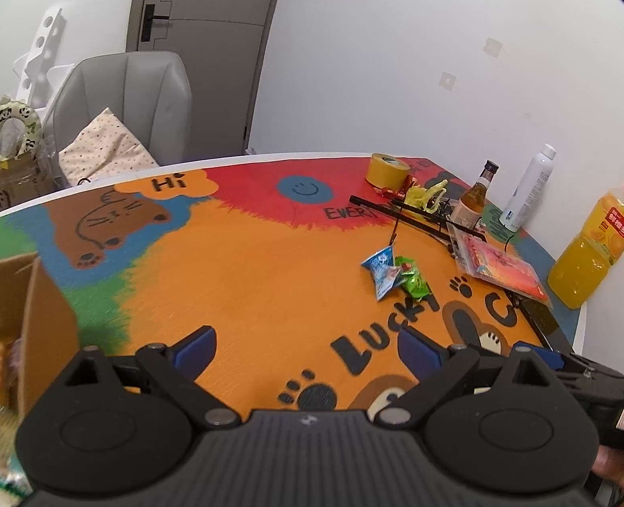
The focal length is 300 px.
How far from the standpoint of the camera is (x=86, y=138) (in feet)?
2.192

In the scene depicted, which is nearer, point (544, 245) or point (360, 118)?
point (544, 245)

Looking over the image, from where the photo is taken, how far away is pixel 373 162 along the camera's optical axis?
55.7 centimetres

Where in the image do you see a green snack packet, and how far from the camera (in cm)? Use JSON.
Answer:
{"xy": [411, 278], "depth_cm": 34.4}

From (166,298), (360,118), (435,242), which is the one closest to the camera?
(166,298)

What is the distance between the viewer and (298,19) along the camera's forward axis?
4.141 ft

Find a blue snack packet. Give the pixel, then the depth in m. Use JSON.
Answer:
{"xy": [381, 271], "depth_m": 0.336}

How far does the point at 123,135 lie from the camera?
0.746 m

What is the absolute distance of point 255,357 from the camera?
249 millimetres

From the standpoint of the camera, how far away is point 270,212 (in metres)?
0.420

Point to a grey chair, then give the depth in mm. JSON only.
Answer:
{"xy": [127, 107], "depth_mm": 758}

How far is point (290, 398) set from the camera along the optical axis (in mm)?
226

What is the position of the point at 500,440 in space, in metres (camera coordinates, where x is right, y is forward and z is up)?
(0.040, 0.044, -0.039)

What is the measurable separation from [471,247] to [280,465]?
0.488 meters

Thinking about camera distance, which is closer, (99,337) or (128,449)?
(128,449)

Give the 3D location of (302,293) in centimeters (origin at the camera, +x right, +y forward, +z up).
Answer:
(-1.0, 31.8, -4.3)

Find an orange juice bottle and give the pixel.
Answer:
(592,251)

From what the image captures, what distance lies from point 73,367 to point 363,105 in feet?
4.049

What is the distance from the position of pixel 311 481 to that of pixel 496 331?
1.307ft

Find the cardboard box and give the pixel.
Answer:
[35,311]

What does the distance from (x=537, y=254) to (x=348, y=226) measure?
512 mm

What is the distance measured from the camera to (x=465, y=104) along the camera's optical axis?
2.431 feet
